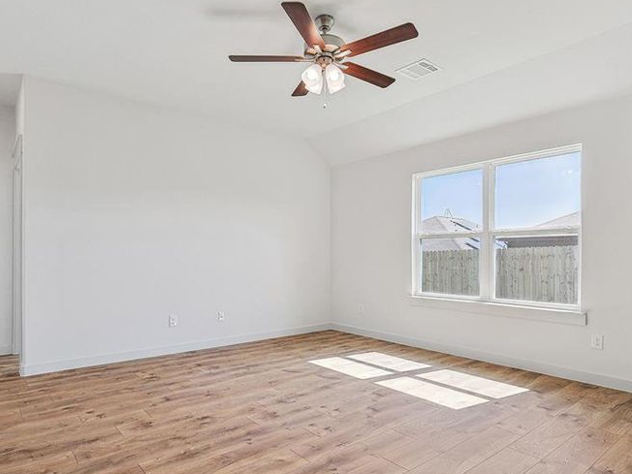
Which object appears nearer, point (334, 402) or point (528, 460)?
point (528, 460)

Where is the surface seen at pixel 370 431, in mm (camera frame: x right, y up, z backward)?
(356, -1272, -2627)

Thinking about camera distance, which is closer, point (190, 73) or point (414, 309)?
point (190, 73)

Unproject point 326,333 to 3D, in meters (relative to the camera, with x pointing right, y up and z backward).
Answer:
(0.15, -1.41, -5.86)

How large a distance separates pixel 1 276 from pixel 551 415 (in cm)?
560

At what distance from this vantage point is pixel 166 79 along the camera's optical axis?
13.0 feet

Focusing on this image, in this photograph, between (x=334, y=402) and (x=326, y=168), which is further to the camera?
(x=326, y=168)

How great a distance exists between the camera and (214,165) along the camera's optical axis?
5.11 m

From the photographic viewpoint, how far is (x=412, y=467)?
7.13ft

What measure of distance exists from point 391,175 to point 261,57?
9.98 feet

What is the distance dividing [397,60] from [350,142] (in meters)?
2.12

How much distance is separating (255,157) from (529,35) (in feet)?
11.2

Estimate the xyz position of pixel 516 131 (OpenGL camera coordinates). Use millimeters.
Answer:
(2048, 1076, -4263)

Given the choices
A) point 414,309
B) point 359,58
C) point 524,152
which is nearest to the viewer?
point 359,58

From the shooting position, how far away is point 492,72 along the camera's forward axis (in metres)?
3.79

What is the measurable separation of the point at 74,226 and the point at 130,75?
1583mm

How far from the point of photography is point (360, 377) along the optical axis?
380 cm

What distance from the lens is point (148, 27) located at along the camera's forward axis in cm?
303

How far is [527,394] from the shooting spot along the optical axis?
11.0ft

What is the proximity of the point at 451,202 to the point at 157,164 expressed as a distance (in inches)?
136

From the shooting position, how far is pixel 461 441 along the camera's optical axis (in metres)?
2.50

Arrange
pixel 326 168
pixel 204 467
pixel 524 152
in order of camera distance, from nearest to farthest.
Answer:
pixel 204 467 < pixel 524 152 < pixel 326 168

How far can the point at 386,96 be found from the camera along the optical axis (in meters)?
4.39
